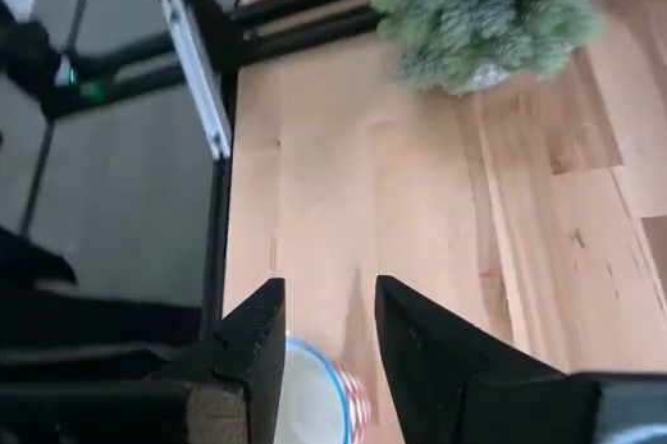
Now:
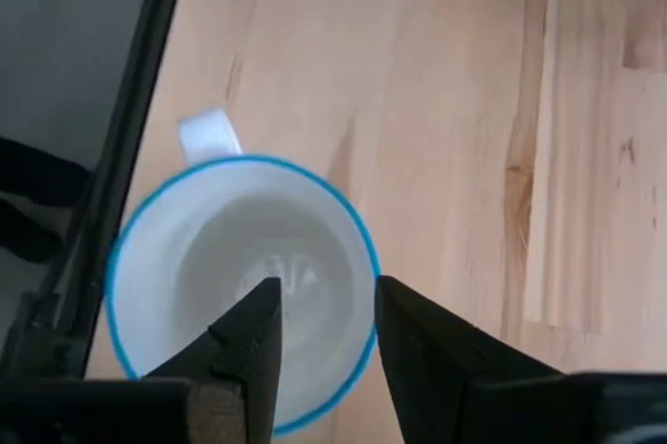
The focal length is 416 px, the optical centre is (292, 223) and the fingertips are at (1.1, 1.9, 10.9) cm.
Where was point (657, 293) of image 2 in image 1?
[639, 356]
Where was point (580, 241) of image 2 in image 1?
[556, 321]
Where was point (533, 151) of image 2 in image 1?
[498, 256]
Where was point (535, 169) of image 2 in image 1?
[503, 269]
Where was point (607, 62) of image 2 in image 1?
[539, 173]
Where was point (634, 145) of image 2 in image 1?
[580, 233]
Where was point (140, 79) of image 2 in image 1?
[216, 253]
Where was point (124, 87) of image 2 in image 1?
[208, 262]
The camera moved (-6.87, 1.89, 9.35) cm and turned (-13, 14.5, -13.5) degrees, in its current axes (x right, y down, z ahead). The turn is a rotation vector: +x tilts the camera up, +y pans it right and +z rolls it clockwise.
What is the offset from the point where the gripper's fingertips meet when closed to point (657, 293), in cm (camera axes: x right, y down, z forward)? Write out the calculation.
In image 1: (639, 356)
Lens distortion: small
With the camera's turn undone = (639, 356) rotated by (13, -14.5, 13.5) degrees = (455, 297)
Disparity in x = 455 - 657 = -202 px
Pixels from centre = 455 - 292 = 163 px
Depth = (focal length * move right - pixels from centre * move ahead) / disparity = (416 * (-6.87) - 163 * 9.35) / (-202) = (-2857.92 - 1524.05) / (-202) = -4381.97 / (-202) = 21.7 cm
Right of the camera ~ 19.3 cm
Down from the camera ~ 3.7 cm
From the fingertips = (right, down, depth) - fingertips = (19.3, 3.7, 21.7) - (1.1, 1.9, 10.9) = (18.2, 1.8, 10.8) cm
Would the fingertips close on that exact spot? no
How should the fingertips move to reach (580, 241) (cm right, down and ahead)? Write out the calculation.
In image 1: (556, 321)
Lens distortion: small
With the camera's turn undone = (556, 321) rotated by (13, -14.5, 13.5) degrees = (406, 259)
Disparity in x = 406 - 580 = -174 px
Pixels from centre = 406 - 292 = 114 px
Depth = (focal length * move right - pixels from centre * move ahead) / disparity = (416 * (-6.87) - 114 * 9.35) / (-174) = (-2857.92 - 1065.9) / (-174) = -3923.82 / (-174) = 22.6 cm
Right of the camera ~ 15.8 cm
Down from the camera ~ 1.0 cm
From the fingertips = (right, down, depth) - fingertips = (15.8, 1.0, 22.6) - (1.1, 1.9, 10.9) = (14.7, -0.9, 11.7) cm
Would the fingertips close on that exact spot? no
